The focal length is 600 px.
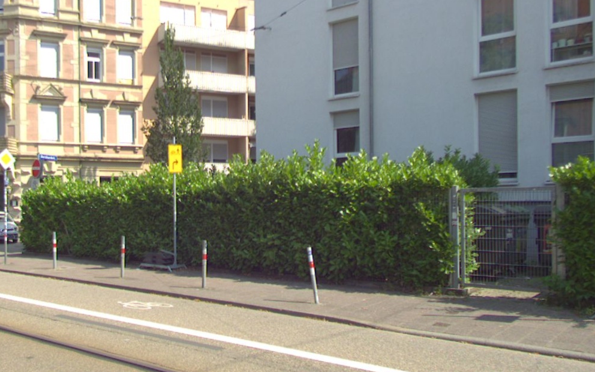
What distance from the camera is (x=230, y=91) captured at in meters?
38.5

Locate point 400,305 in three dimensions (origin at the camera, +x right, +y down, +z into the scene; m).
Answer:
(1.62, 1.88, 10.01)

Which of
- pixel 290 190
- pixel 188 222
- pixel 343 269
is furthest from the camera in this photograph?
pixel 188 222

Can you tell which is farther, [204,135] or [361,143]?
[204,135]

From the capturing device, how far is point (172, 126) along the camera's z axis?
36053mm

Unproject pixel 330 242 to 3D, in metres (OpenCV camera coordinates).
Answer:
(0.60, 1.05, 11.63)

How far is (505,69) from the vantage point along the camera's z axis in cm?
1627

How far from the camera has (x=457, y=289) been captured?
34.5 ft

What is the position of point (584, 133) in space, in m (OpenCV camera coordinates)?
(6.56, -1.17, 15.30)

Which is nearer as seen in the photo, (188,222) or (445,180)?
(445,180)

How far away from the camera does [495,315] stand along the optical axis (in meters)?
9.19

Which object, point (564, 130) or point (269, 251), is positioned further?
point (564, 130)

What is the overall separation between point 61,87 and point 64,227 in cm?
1915

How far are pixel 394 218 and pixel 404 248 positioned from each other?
0.55 metres

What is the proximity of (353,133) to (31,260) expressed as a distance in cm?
1150

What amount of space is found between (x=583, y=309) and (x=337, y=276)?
395cm

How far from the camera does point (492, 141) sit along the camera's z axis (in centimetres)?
1624

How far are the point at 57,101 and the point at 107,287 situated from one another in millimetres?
24102

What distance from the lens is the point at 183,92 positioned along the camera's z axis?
31.8m

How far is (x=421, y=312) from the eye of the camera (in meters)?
9.53

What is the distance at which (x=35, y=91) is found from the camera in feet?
106

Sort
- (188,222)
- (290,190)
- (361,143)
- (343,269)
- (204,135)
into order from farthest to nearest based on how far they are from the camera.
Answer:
(204,135) > (361,143) > (188,222) > (290,190) > (343,269)

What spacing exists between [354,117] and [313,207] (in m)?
6.86
